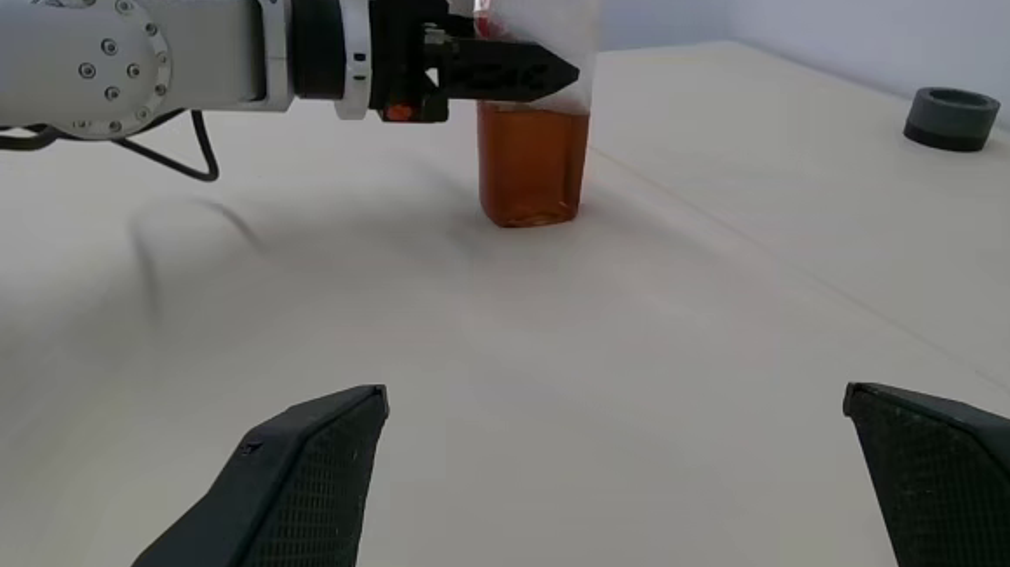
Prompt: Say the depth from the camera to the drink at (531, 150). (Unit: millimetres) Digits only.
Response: 369

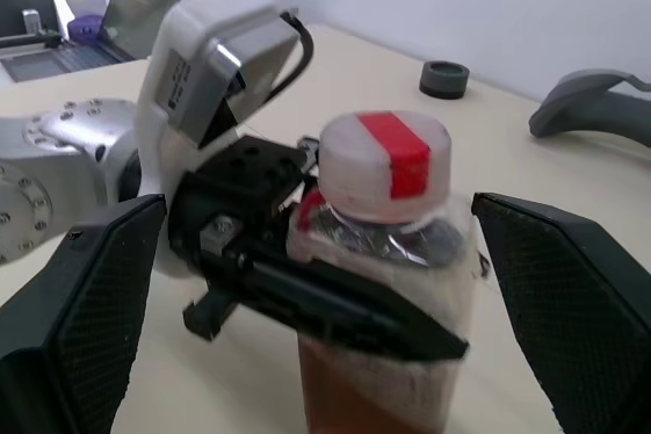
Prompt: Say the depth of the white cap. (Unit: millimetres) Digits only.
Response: 116

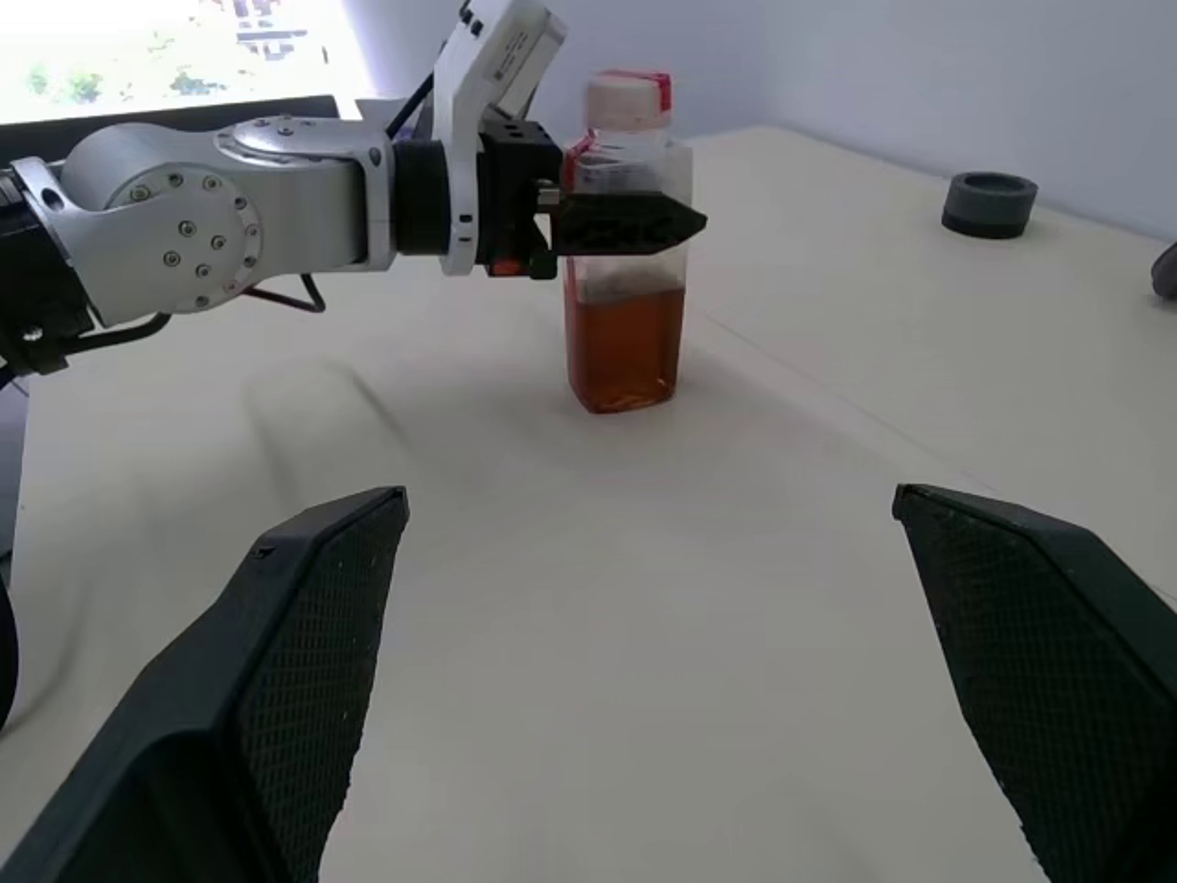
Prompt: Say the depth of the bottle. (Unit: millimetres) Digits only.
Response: 349

